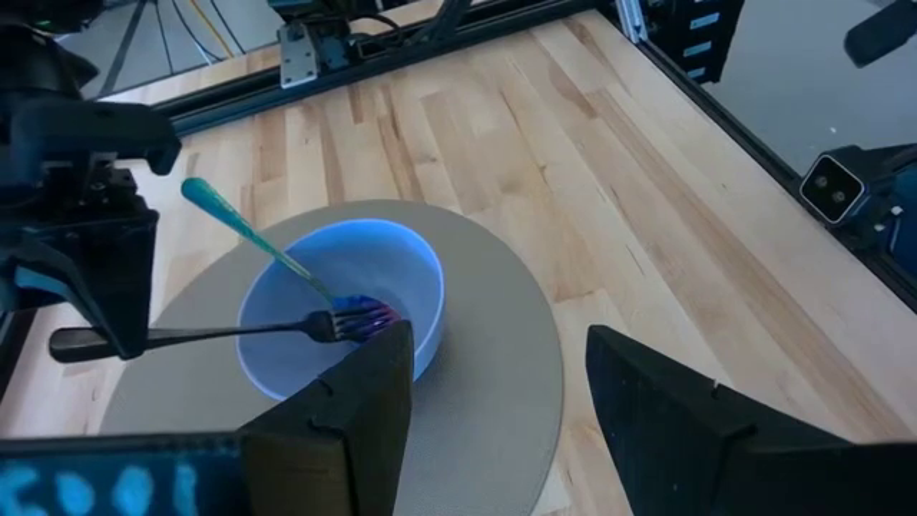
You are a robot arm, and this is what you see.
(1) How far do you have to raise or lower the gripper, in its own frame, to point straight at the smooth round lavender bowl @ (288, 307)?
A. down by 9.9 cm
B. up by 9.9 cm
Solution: A. down by 9.9 cm
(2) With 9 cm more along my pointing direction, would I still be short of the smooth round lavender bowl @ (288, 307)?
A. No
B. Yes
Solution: B. Yes
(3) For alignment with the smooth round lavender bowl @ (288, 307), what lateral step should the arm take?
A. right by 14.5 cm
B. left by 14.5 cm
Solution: B. left by 14.5 cm
